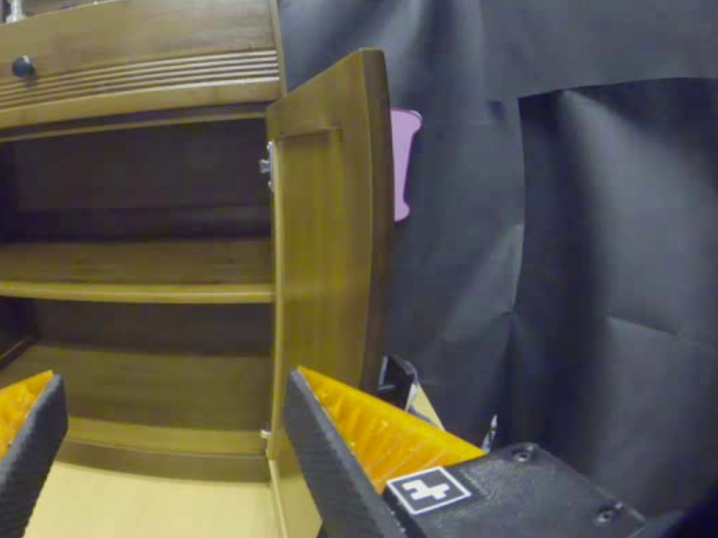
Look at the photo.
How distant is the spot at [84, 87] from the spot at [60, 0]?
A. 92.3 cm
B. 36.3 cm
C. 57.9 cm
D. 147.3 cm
C
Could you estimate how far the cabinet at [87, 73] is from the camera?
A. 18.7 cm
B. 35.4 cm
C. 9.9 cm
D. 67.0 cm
B
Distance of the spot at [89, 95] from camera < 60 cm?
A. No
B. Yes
B
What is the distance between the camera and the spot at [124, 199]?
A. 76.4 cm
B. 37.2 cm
A
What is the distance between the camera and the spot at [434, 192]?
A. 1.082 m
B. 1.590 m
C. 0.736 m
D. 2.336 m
A
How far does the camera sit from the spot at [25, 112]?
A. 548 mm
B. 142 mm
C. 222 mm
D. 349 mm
D
